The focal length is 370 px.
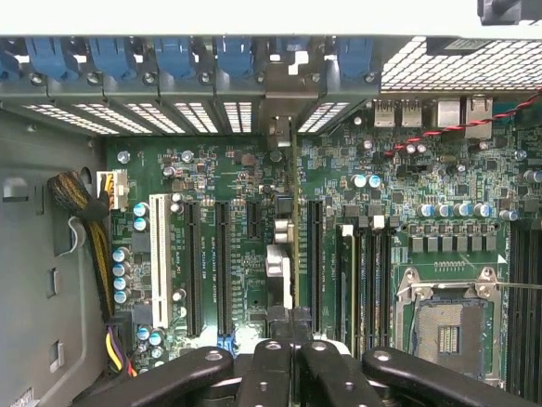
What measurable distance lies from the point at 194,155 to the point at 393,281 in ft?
0.528

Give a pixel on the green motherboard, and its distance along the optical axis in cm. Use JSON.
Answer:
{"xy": [437, 257], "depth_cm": 25.3}

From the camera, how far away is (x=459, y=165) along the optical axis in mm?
241

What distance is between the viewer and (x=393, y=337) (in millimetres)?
253

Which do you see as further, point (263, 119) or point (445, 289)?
point (445, 289)

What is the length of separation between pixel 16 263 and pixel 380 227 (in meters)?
0.196

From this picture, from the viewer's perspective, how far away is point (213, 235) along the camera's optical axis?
245 millimetres

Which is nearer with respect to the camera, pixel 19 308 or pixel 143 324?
pixel 19 308

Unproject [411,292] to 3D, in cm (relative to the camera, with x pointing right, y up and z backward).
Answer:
(9.7, -6.1, -25.1)

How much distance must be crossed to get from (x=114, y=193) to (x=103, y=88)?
0.319 ft

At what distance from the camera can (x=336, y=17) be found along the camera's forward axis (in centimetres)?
9.5

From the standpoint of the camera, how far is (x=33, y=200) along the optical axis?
0.169m

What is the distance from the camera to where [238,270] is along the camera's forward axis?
24.7 centimetres

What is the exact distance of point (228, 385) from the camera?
0.311 ft

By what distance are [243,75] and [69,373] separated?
0.185 meters

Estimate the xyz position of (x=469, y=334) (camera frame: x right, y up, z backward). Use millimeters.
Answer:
(140, -93, -255)

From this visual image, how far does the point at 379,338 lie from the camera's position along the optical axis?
0.253 meters

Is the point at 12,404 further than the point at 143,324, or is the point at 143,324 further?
the point at 143,324
